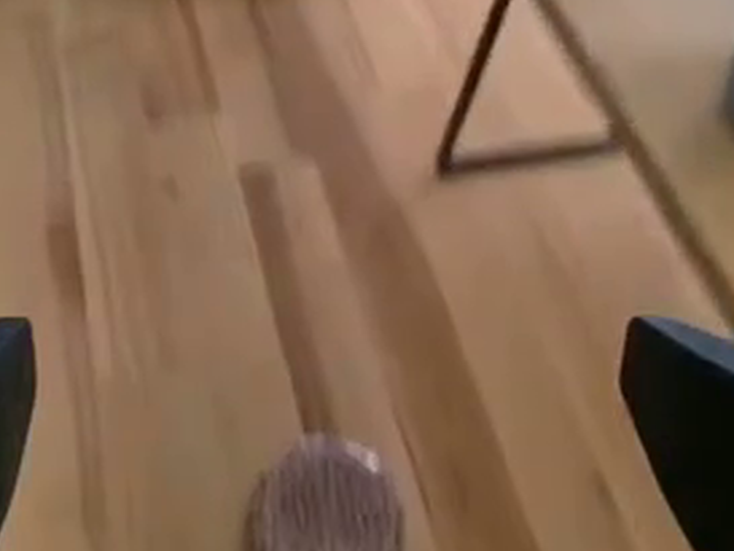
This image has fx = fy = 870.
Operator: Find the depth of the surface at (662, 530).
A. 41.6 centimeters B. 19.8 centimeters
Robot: A.
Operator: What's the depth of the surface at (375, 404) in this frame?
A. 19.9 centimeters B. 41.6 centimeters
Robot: B.
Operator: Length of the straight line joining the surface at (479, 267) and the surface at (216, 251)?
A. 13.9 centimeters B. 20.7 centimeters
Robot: A.
